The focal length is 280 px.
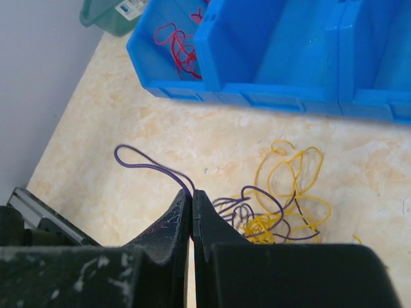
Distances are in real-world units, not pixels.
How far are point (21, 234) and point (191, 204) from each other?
431 millimetres

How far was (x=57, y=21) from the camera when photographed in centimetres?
71.1

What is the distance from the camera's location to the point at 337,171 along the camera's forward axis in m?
0.29

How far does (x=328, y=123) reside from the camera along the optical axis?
1.040ft

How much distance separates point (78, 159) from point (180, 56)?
313mm

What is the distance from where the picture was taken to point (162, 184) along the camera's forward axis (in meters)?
0.42

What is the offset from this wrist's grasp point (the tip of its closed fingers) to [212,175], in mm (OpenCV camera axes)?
(15, 8, 230)

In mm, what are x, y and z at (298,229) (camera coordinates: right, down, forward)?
(98, 79, 291)

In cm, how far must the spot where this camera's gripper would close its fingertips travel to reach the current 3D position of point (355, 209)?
19.7

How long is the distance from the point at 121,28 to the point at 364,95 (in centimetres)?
59.8

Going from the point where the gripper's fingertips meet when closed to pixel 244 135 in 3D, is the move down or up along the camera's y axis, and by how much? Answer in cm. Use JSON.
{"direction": "up", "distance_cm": 4.6}

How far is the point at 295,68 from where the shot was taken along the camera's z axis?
0.37 metres

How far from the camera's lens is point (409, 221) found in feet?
0.80

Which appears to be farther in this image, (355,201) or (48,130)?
(48,130)

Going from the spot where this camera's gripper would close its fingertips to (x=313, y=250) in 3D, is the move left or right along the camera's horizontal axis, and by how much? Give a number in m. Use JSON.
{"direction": "right", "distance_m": 0.020}

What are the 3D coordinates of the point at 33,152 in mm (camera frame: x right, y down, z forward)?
(-454, -3, 721)

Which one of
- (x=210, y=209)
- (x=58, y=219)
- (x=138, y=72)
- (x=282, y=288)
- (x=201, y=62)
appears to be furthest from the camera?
(x=58, y=219)

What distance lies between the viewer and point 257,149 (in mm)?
356

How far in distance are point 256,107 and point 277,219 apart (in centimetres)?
13.8

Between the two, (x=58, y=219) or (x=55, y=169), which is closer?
(x=58, y=219)

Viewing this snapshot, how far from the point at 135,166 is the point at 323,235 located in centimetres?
31.7

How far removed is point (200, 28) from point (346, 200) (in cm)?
24.7

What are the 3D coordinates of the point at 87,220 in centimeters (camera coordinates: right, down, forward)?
(-21.5, 12.0, 49.6)

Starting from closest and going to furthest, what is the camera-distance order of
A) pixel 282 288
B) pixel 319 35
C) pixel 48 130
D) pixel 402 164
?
pixel 282 288
pixel 402 164
pixel 319 35
pixel 48 130

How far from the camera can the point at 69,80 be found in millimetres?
755

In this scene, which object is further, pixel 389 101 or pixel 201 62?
pixel 201 62

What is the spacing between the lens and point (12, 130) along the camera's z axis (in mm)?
676
